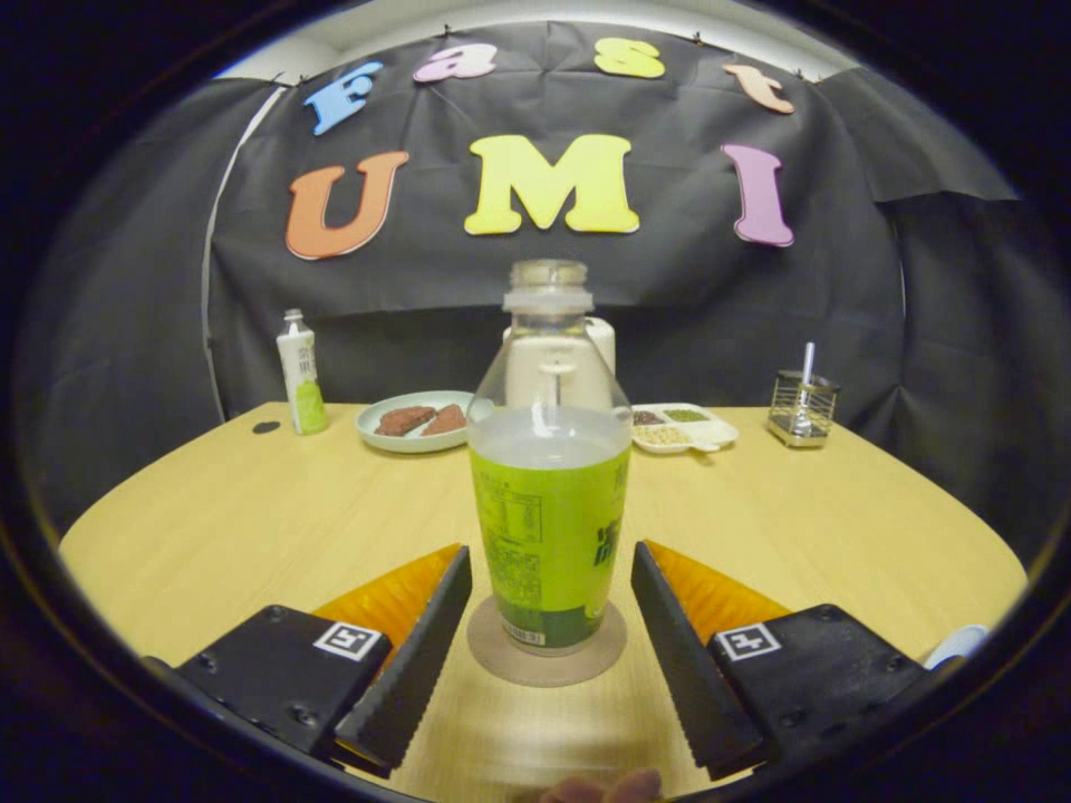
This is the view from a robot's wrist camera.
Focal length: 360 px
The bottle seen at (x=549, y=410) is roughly 2.1 inches across.
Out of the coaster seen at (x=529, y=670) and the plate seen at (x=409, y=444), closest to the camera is the coaster.
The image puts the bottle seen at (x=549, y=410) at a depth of 4.6 inches.
